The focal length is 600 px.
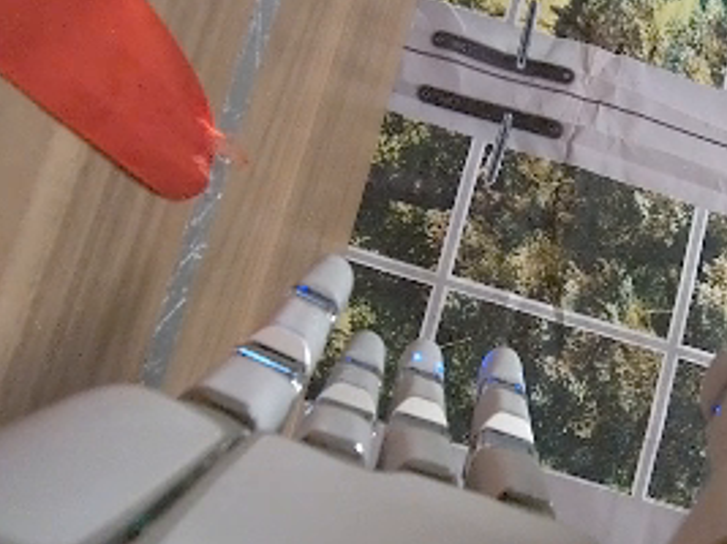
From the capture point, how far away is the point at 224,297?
0.971 feet

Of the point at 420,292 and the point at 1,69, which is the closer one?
the point at 1,69

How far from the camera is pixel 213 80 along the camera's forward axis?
24.0 centimetres

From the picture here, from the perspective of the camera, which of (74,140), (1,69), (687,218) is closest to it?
(1,69)

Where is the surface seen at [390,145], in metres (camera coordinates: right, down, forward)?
(0.028, -0.097, 0.527)

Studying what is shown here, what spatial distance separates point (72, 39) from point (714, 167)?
47.6 cm

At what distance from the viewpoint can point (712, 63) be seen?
1.606 ft

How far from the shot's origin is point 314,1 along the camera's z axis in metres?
0.315

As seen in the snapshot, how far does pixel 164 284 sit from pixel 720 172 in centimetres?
44.5

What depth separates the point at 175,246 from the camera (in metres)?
0.242

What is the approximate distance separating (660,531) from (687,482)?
0.142 ft

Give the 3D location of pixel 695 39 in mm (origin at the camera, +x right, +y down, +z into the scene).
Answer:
(291, -192, 496)

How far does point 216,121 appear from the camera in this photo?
248 millimetres

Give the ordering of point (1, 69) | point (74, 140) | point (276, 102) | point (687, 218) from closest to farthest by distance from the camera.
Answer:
point (1, 69)
point (74, 140)
point (276, 102)
point (687, 218)

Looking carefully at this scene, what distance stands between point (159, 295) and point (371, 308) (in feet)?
0.920

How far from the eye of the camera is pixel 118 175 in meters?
0.200

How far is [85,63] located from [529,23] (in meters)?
0.437

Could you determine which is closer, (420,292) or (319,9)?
(319,9)

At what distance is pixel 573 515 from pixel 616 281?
182mm

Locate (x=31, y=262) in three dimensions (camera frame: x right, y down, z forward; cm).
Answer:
(-7.7, -0.1, 17.5)

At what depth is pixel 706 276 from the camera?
1.507ft

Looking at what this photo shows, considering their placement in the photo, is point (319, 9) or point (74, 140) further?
point (319, 9)

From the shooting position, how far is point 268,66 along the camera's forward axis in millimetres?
282
